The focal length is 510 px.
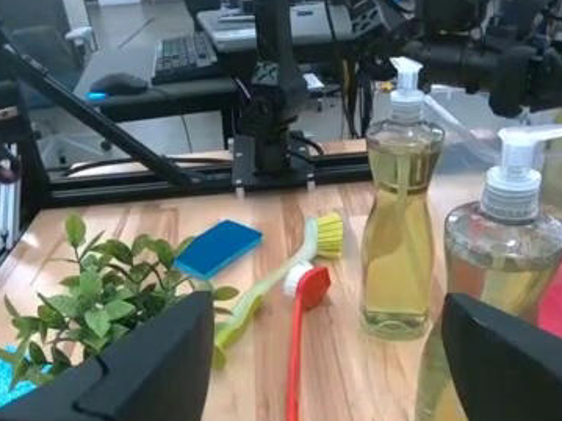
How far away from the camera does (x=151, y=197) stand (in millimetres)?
771

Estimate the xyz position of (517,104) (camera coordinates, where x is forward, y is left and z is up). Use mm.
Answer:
(485, -226, 102)

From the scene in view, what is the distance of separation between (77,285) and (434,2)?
43.0 cm

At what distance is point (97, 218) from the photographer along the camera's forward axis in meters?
0.74

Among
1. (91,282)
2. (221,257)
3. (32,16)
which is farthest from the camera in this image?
(32,16)

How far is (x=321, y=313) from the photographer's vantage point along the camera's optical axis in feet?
1.72

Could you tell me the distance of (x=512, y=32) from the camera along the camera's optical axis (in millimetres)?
485

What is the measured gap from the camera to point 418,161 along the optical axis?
385mm

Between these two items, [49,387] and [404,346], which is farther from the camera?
[404,346]

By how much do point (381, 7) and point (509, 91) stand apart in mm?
170

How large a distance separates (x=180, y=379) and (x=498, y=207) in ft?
0.74

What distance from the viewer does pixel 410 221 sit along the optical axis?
41.5cm

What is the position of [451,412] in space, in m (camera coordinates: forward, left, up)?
(0.324, -0.111, -0.131)

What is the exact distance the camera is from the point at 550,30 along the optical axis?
492 millimetres

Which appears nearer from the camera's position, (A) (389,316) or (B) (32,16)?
(A) (389,316)

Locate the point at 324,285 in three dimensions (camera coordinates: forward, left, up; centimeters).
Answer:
(54.2, -4.7, -8.1)

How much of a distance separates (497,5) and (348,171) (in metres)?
0.34

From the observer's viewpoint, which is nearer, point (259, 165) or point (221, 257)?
point (221, 257)

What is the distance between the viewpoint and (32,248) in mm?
663

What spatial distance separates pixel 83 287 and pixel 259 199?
1.470 feet

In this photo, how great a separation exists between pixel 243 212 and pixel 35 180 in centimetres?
31.1

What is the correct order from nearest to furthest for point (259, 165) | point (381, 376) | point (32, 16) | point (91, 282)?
point (91, 282) < point (381, 376) < point (259, 165) < point (32, 16)

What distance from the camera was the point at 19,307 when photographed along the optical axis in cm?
56.2
